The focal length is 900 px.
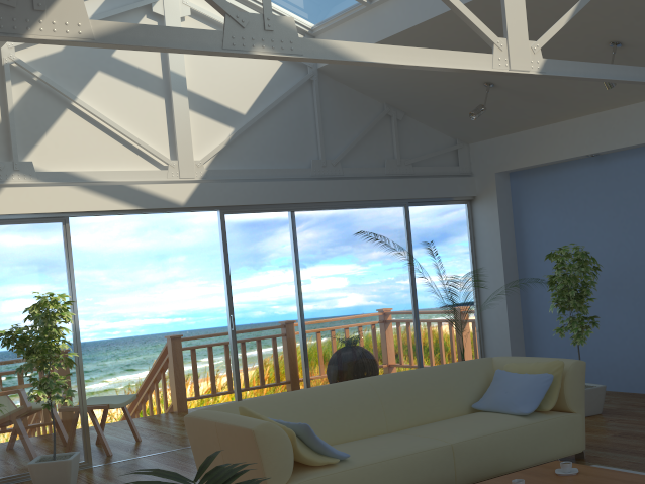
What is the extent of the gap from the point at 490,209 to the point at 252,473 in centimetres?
531

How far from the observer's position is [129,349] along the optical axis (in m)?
14.0

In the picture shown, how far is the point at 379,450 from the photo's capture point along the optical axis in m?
4.88

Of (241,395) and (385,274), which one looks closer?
(241,395)

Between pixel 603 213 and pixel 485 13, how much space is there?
96.5 inches

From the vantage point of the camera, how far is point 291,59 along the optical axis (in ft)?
12.0

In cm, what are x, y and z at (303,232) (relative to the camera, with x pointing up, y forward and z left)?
(8, 826, 17)

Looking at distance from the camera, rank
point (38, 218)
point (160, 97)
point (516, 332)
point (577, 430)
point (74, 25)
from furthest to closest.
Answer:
1. point (516, 332)
2. point (160, 97)
3. point (38, 218)
4. point (577, 430)
5. point (74, 25)

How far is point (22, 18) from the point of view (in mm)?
3093

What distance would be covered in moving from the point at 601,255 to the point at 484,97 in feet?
5.97

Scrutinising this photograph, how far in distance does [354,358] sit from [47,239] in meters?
3.00

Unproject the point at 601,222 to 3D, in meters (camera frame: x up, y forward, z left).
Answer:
(0.18, 8.19, -2.58)

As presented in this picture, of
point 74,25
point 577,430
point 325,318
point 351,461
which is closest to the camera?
point 74,25

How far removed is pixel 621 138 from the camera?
7711 mm

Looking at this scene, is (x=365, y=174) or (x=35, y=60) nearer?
(x=35, y=60)

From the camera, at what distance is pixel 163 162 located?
7.59 m

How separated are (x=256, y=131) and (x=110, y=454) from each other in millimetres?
3047

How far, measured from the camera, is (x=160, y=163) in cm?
760

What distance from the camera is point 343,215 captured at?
27.9 ft

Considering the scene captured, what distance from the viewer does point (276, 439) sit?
4.45 metres

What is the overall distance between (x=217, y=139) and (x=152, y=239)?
6.58m

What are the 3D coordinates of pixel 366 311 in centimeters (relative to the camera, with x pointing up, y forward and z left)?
(-67, 856, -42)

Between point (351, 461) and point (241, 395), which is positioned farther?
point (241, 395)
